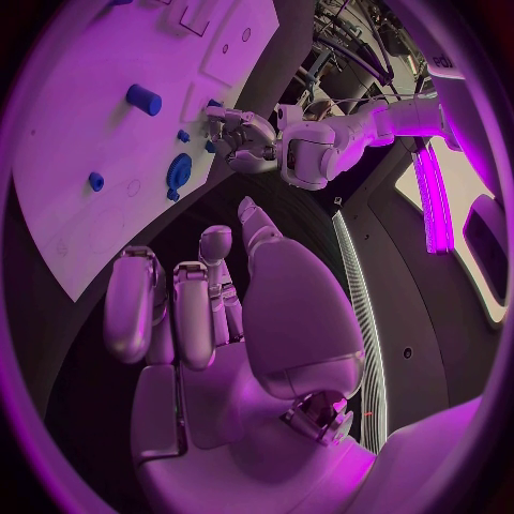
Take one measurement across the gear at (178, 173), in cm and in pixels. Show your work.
Real size ≈ 5.4 cm
Opposite edges: (176, 188), (182, 154)
Size in the image = √((182 - 176)² + (188 - 154)²) = 35 px
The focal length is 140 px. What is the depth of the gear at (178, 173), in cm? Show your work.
Distance from the camera = focal length · real size / size in the image = 140 · 5.4 / 35 = 21.6 cm
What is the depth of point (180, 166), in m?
0.221
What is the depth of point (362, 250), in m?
1.655
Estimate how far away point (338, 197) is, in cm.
237.4
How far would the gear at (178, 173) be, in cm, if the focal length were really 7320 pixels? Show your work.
Distance from the camera = focal length · real size / size in the image = 7320 · 5.4 / 35 = 1129.4 cm
